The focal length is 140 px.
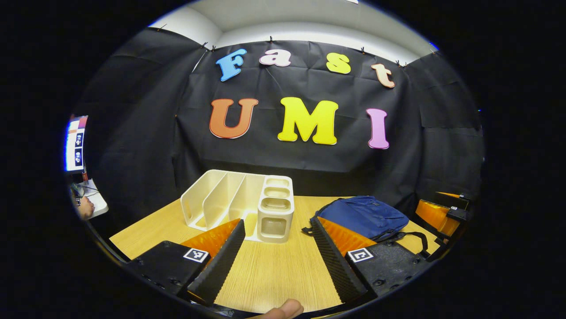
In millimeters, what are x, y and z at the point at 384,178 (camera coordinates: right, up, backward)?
(686, -119, -752)

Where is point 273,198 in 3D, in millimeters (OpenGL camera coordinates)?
(-25, -125, -418)

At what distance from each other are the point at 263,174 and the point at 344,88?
2.714 ft

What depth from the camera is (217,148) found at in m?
0.774

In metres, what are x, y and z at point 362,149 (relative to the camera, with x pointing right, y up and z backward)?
(0.511, 0.093, -0.788)

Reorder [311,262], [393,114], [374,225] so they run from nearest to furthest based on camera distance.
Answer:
[311,262], [374,225], [393,114]

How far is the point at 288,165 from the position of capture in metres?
0.808

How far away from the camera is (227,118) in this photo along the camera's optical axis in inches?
30.17

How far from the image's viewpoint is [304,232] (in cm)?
44.6

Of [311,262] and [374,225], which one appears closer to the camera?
[311,262]

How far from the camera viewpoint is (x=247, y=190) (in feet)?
1.822

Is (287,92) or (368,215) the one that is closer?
(368,215)

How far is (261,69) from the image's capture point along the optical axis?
0.742 meters

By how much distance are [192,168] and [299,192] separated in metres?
0.705

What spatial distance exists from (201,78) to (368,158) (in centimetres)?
129.5

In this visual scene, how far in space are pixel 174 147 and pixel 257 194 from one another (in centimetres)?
68.6

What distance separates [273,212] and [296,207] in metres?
0.327

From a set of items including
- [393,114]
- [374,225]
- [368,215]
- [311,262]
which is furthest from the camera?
[393,114]

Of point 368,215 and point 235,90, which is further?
point 235,90

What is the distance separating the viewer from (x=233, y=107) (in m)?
0.763

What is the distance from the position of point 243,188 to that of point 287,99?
2.029 feet

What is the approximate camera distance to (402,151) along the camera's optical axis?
2.243ft

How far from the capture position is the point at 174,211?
1.391 feet
